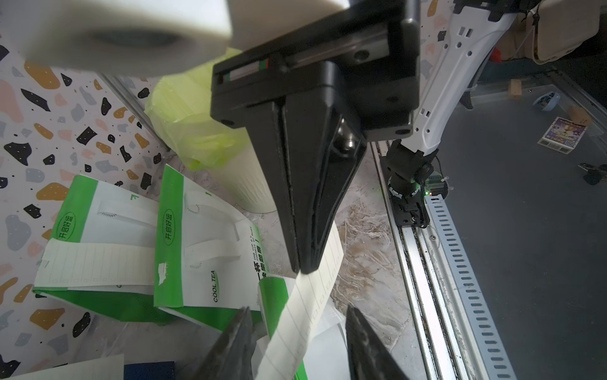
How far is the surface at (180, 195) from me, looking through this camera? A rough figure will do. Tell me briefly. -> 32 cm or so.
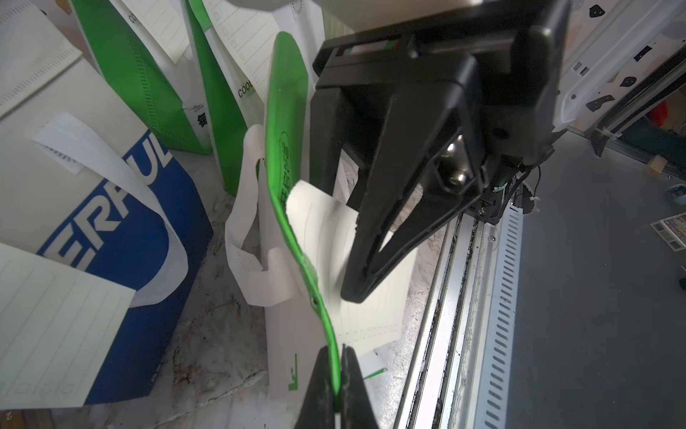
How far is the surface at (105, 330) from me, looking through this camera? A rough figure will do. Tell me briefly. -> 16 cm or so.
